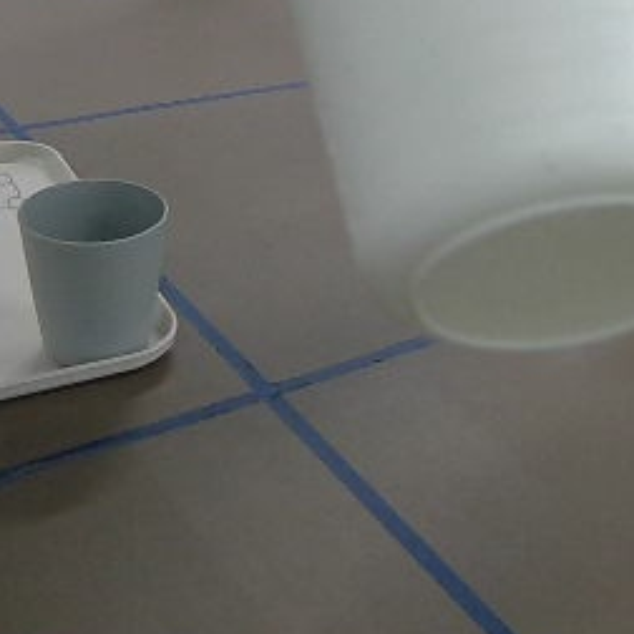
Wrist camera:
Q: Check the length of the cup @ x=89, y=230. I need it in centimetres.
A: Maybe 9.5 centimetres.
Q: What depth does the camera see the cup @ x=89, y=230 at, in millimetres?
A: 641 millimetres from the camera.
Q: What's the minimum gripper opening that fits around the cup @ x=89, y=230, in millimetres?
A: I'd put it at 67 millimetres.
